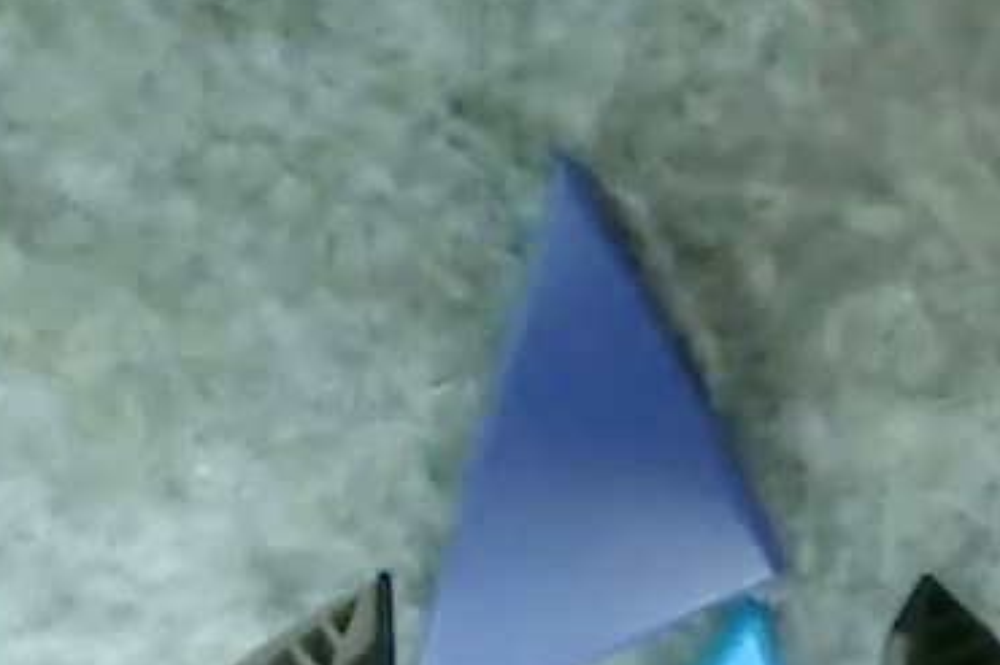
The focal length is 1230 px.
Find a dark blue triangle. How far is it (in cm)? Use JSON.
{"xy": [609, 520], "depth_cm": 12.8}
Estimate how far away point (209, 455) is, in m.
0.134
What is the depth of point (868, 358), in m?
0.127
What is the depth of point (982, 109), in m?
0.118
